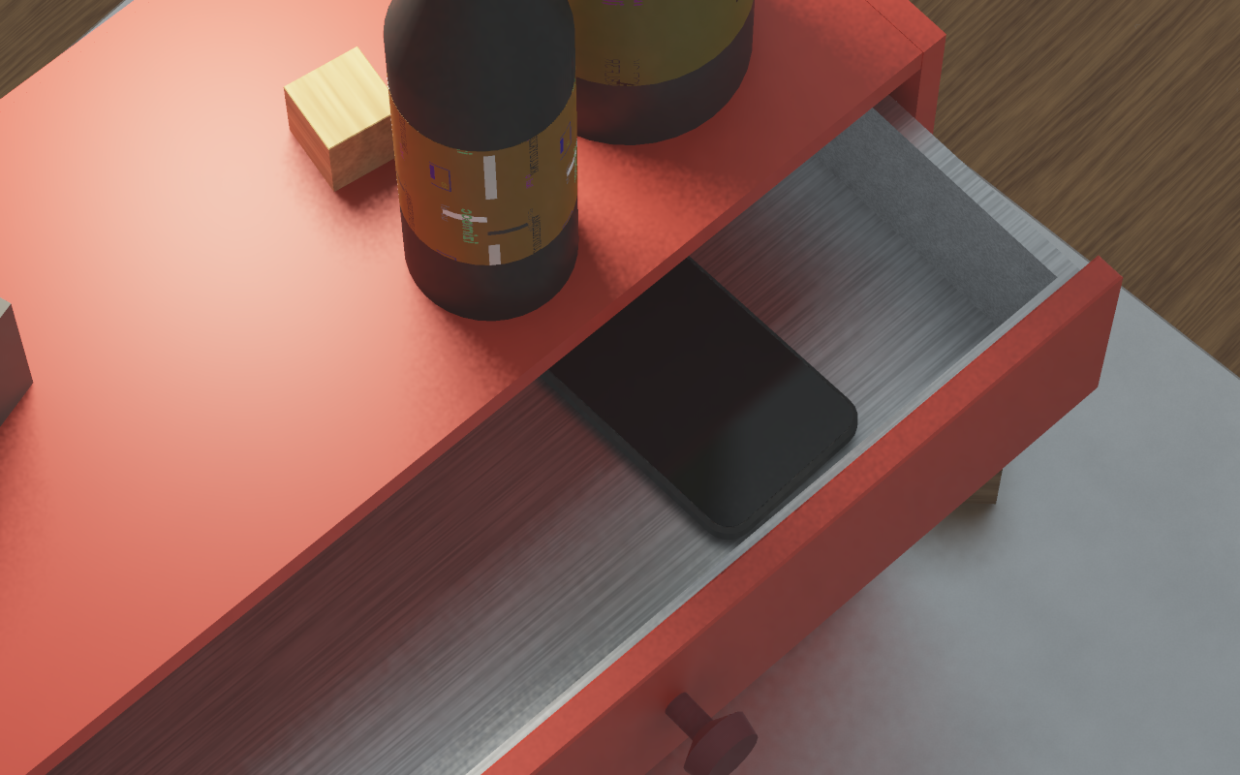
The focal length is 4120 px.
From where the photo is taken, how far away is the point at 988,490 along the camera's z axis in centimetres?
181.0

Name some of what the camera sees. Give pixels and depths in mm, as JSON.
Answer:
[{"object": "cube", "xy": [342, 118], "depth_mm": 1399}]

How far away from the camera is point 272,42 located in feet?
4.75

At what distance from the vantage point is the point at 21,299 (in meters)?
1.40

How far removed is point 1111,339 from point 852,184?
36.2 centimetres

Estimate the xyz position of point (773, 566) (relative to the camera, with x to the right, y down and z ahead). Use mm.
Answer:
(51, 60, 1371)

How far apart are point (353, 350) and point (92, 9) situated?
5.264 feet

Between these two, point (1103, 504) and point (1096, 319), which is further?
point (1103, 504)

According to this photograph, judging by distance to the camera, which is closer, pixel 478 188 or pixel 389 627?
pixel 478 188

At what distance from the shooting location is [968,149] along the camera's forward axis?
9.506 feet

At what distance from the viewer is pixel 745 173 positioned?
4.669 feet

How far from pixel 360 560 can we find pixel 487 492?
0.171 feet

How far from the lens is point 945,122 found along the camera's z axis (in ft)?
9.54

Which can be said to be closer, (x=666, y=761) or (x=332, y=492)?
(x=332, y=492)

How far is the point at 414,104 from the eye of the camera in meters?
1.28

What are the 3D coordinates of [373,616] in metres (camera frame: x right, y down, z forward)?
(-0.087, 0.081, 1.454)

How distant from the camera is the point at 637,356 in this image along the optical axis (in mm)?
1491

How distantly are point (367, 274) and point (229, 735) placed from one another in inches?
6.69
